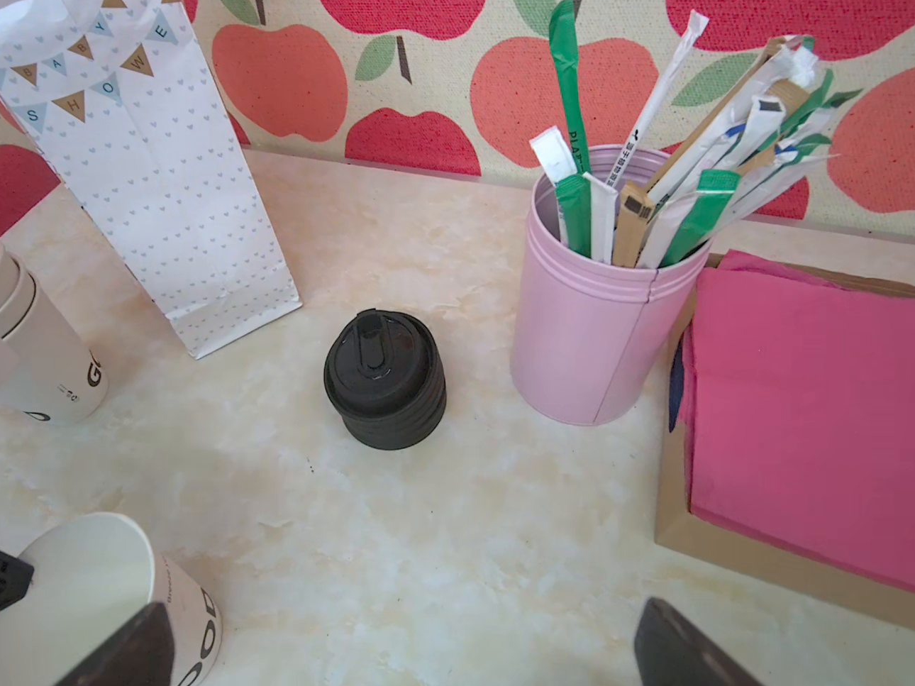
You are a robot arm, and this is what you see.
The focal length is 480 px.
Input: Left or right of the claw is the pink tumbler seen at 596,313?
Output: right
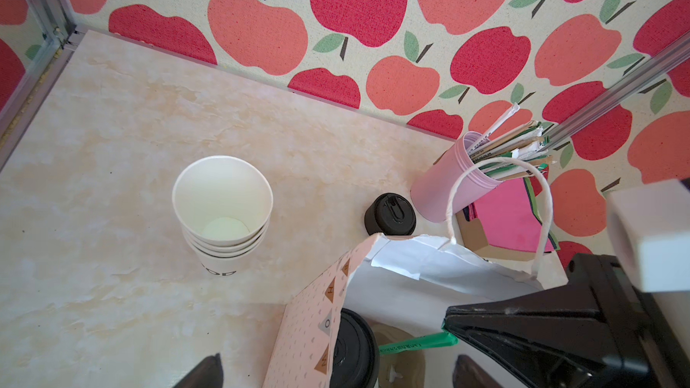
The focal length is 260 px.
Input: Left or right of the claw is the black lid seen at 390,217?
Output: right
